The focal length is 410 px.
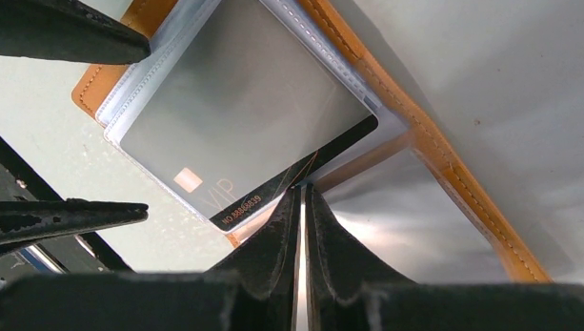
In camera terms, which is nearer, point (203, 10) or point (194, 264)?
point (203, 10)

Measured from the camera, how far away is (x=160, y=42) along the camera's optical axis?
12.5 cm

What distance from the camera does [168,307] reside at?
0.03 metres

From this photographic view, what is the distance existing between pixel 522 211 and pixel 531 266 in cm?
2.1

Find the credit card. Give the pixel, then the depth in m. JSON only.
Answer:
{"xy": [241, 101], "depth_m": 0.125}

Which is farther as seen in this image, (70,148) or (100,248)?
(100,248)

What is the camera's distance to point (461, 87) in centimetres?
11.0

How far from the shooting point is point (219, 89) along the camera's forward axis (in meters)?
0.12

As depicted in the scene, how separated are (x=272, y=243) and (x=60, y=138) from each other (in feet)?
0.48

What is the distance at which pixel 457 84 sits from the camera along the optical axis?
0.11m

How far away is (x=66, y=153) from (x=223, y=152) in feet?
0.33

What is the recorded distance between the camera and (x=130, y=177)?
7.44 inches

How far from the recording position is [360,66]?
0.11 metres

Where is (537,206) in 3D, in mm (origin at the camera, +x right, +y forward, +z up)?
(75, 122, -12)

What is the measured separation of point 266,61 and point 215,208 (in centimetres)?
6.8

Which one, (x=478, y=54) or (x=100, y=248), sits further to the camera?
(x=100, y=248)

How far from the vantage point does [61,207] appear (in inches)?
3.93

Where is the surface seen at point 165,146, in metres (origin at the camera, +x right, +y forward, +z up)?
(-0.045, 0.148, 0.007)
